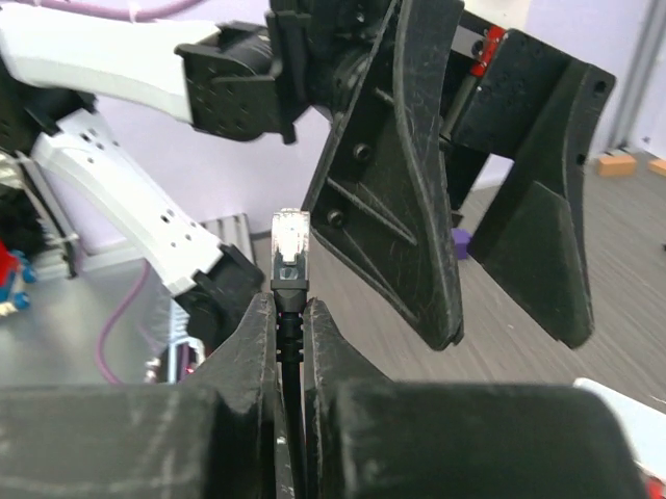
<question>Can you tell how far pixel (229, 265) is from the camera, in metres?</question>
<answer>Approx. 0.470 metres</answer>
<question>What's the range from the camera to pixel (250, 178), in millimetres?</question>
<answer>Approx. 771 millimetres</answer>
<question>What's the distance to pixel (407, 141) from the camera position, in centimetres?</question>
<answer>Approx. 15.7 centimetres</answer>
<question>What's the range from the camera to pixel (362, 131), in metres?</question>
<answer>Approx. 0.176 metres</answer>
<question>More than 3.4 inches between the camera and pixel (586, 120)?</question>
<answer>Yes</answer>
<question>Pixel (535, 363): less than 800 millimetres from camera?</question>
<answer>Yes</answer>
